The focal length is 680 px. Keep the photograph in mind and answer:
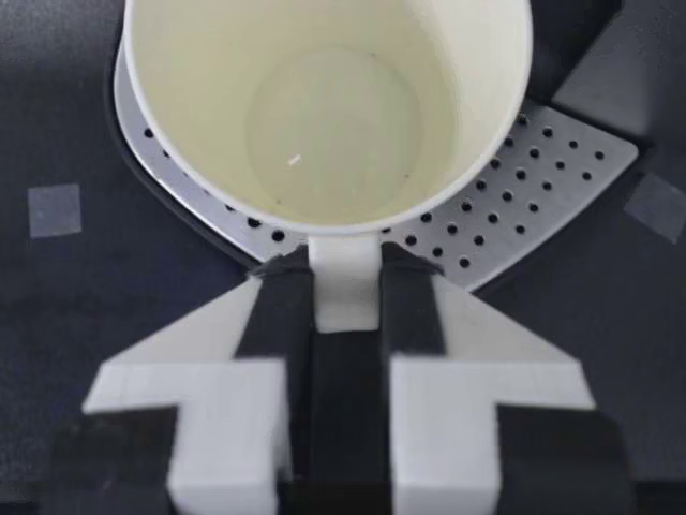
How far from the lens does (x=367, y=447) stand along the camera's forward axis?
0.796ft

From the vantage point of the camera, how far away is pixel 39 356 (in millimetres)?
244

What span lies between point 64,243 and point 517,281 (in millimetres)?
167

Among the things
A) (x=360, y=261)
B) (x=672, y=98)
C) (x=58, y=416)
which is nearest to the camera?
(x=360, y=261)

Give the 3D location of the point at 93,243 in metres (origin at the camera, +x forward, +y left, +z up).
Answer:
(0.251, 0.090, 0.009)

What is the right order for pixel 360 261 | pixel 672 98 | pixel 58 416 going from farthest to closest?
pixel 58 416
pixel 672 98
pixel 360 261

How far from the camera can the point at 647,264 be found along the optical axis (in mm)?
253

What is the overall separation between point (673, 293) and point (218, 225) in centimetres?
16.7

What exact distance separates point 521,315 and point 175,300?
12.6cm

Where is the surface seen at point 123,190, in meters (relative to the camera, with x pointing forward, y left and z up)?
(0.254, 0.080, 0.029)

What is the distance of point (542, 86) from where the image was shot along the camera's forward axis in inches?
8.67

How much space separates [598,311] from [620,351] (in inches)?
0.63

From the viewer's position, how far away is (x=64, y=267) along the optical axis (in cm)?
24.9

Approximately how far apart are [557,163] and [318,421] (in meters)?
0.121

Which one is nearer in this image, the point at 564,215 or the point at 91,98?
the point at 564,215

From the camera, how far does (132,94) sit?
22.6cm

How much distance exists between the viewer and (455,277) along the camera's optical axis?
21.8cm

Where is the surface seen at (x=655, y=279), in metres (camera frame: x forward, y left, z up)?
(0.253, -0.117, -0.004)

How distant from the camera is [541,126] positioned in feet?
0.742

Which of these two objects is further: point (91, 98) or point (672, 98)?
point (91, 98)

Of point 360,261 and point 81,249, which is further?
point 81,249

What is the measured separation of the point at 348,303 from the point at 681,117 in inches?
5.58

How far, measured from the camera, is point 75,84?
0.260 meters
